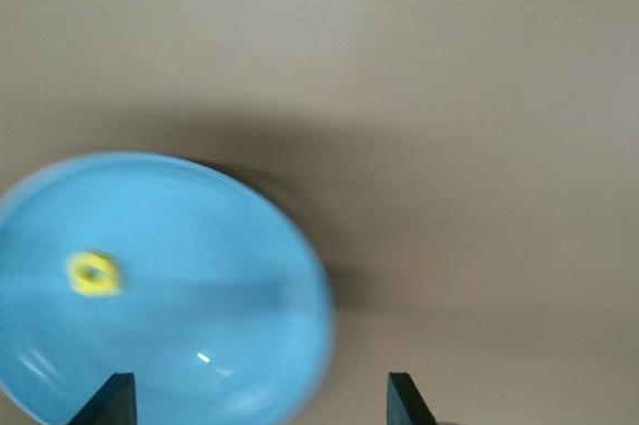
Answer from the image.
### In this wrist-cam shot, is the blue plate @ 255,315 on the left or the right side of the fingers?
Left

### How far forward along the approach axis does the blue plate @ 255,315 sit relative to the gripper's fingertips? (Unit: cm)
Around 9.4 cm

